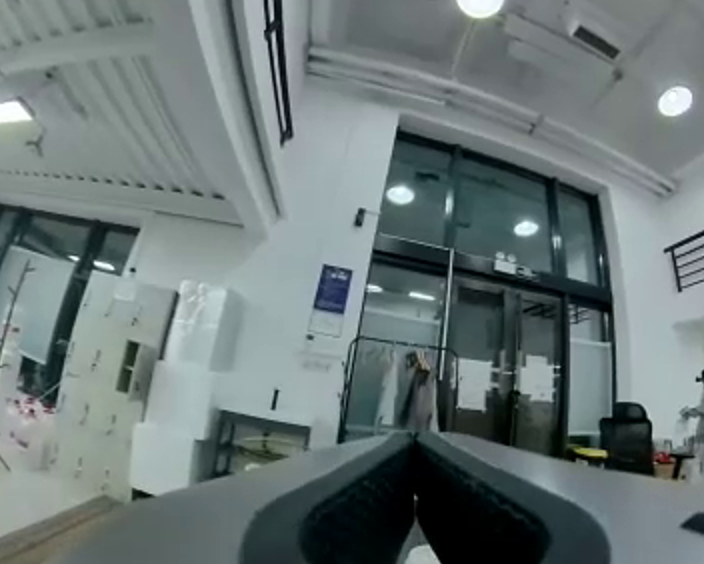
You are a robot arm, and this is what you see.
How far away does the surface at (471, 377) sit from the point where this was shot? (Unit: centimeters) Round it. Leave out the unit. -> 284
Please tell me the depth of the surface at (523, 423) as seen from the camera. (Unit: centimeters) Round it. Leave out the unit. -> 270
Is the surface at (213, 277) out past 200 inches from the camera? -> no
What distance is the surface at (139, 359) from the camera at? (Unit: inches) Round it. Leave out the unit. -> 75
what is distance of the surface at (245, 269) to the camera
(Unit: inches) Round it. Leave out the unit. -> 108
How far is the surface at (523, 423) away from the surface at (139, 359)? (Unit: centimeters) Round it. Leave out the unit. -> 352
